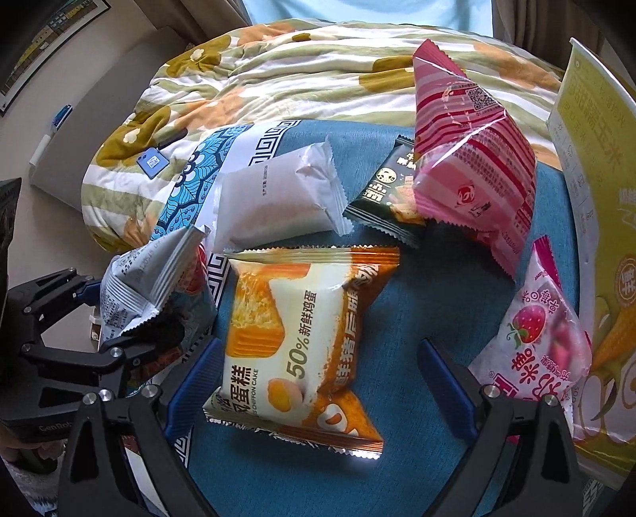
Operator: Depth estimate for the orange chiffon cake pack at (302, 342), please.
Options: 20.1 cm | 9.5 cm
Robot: 9.5 cm
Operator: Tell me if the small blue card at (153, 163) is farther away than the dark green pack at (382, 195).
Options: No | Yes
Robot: Yes
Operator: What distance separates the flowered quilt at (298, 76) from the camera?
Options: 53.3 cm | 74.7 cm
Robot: 53.3 cm
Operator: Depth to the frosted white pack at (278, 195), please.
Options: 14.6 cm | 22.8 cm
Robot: 14.6 cm
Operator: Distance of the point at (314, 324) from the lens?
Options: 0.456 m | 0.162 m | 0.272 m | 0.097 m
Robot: 0.097 m
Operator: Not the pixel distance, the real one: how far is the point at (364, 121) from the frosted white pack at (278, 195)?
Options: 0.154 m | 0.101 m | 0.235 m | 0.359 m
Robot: 0.359 m
